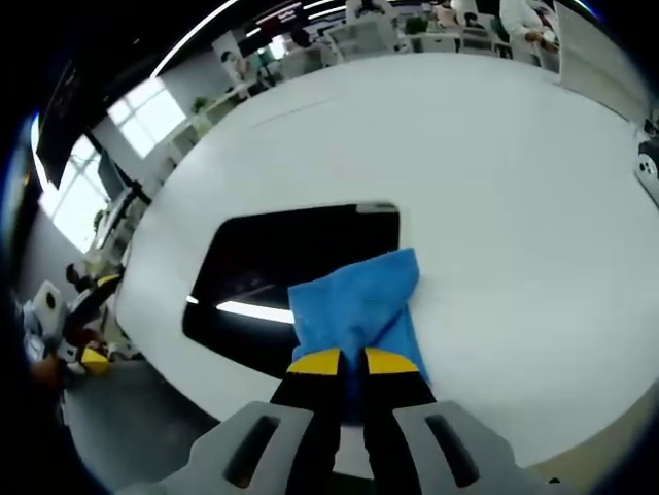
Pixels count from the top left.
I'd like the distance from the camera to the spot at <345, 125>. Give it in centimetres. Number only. 30.7
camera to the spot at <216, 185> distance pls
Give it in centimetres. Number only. 35.1
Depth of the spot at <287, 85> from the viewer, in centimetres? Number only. 76.2
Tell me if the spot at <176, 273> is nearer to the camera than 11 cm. no
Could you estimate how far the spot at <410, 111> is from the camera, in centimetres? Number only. 27.9
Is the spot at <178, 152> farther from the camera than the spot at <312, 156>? yes
